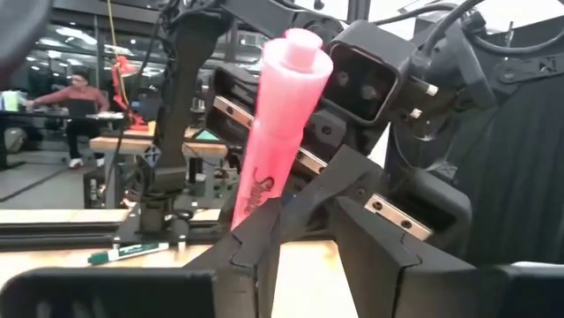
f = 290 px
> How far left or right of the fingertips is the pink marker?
left: 0.7 cm
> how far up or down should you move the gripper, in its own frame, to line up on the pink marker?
up: 5.4 cm
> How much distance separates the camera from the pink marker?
about 7.9 cm
